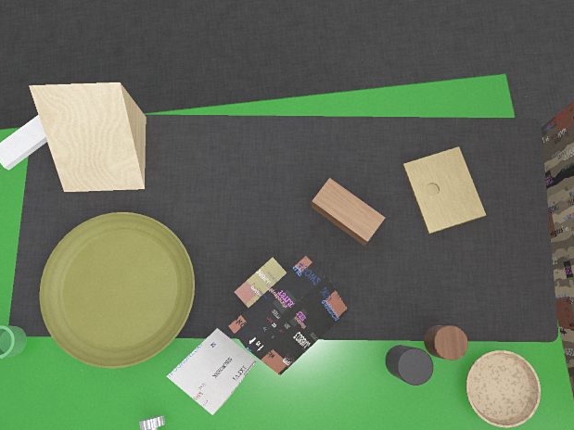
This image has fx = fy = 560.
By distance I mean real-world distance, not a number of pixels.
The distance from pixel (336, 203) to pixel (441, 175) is 15 cm.
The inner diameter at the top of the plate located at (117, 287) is 18 cm.
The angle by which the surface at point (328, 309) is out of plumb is 27 degrees.
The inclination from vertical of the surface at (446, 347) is 90 degrees.
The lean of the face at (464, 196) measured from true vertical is 90 degrees.
